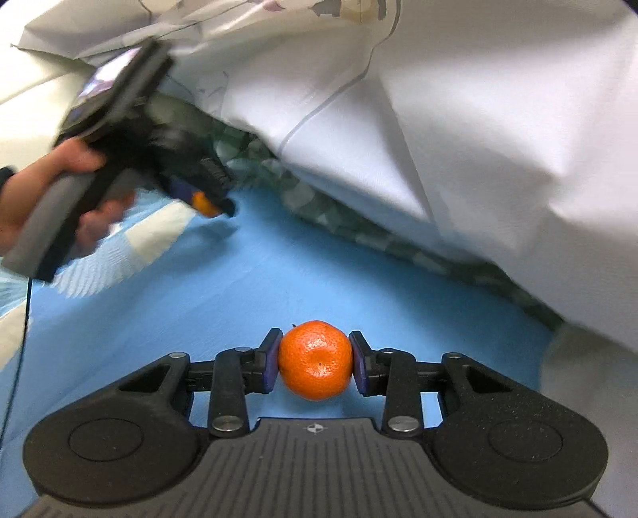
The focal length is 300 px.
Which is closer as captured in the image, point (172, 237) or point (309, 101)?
point (309, 101)

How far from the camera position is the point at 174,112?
39.7 centimetres

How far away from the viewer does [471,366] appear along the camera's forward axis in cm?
8.1

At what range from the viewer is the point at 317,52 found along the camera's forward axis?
19.1cm

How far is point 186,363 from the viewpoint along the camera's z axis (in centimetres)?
8.4

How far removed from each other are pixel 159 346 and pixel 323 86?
213 millimetres

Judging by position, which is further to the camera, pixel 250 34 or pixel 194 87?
pixel 194 87

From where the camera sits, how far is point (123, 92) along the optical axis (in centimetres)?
13.7

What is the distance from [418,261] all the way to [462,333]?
6.7 centimetres

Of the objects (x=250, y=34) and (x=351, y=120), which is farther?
(x=250, y=34)

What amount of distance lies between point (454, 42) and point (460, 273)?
150 mm

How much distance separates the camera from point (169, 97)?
386mm

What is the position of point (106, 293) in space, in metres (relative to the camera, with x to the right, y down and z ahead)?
(-0.187, 0.023, 0.218)

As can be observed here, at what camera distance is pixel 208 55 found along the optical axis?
28.5 cm

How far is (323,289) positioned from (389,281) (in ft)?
0.16

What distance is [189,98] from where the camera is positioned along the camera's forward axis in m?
0.40

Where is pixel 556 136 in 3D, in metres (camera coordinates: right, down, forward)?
(0.098, -0.054, 0.083)

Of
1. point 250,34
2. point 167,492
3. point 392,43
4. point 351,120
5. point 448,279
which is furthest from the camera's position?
point 250,34

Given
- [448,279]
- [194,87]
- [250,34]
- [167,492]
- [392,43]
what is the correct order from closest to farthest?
[167,492]
[392,43]
[448,279]
[250,34]
[194,87]

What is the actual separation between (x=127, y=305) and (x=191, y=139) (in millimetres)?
139

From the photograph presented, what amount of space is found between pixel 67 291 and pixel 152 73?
0.23m

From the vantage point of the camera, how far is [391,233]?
218 mm

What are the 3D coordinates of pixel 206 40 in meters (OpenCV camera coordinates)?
(-0.130, -0.270, 0.261)
